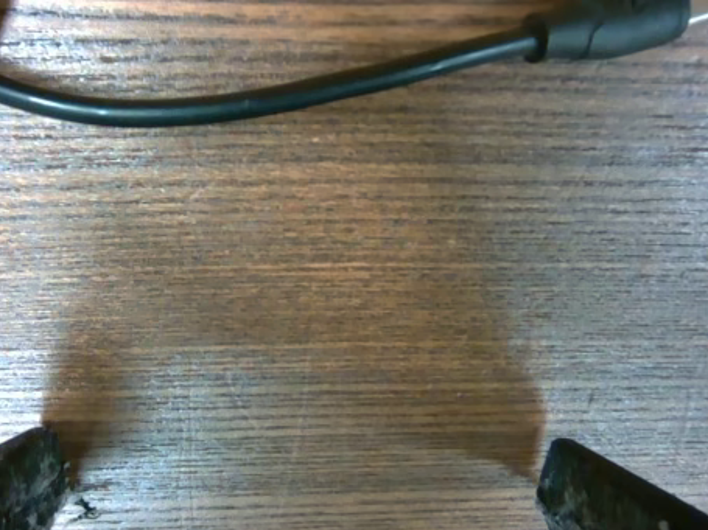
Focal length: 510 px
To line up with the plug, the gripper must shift right.
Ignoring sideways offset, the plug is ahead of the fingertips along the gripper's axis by 6mm.
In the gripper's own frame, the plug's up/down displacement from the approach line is 73mm up.
